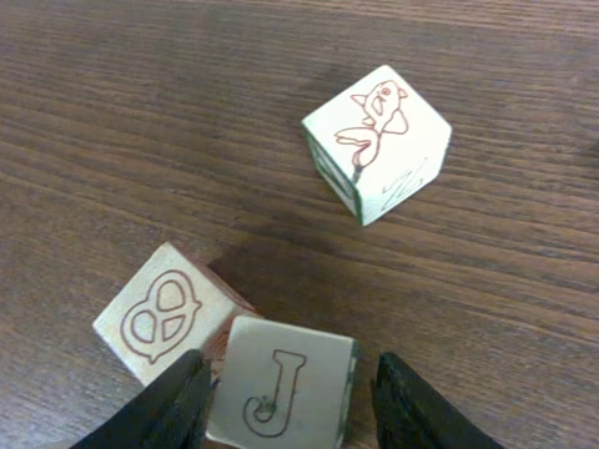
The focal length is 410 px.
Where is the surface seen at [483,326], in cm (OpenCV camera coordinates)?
(5.4, 3.0, 12.1)

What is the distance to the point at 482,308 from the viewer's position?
0.12 meters

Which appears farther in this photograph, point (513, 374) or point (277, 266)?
point (277, 266)

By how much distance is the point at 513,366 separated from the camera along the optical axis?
11.6cm

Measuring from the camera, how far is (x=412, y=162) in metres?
0.11

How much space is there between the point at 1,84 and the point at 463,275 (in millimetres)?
225

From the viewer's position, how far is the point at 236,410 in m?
0.09

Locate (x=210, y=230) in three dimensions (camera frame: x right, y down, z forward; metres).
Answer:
(-0.032, 0.002, 0.147)

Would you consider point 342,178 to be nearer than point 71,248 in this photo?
Yes

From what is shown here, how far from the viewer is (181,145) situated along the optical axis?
16.2 centimetres

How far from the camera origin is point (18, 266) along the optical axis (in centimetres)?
15.6

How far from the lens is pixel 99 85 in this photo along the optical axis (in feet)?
0.59

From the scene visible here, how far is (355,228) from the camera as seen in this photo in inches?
5.42

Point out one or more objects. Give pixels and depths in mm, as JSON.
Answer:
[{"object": "bird block", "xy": [377, 141], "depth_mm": 112}, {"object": "pretzel block", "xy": [162, 327], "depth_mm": 105}]

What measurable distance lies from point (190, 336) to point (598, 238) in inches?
4.82

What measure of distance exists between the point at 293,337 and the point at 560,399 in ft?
0.25

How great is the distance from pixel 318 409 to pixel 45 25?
0.23 meters

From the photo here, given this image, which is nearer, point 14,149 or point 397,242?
point 397,242
